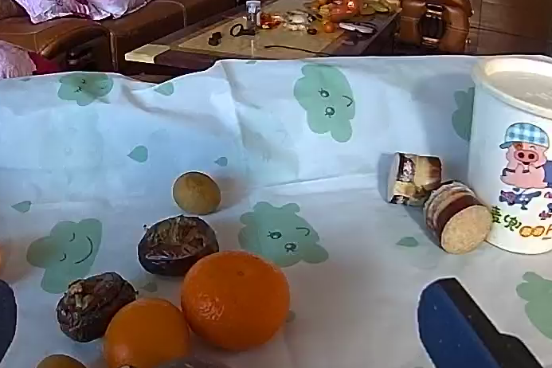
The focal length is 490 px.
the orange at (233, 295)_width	1.8 in
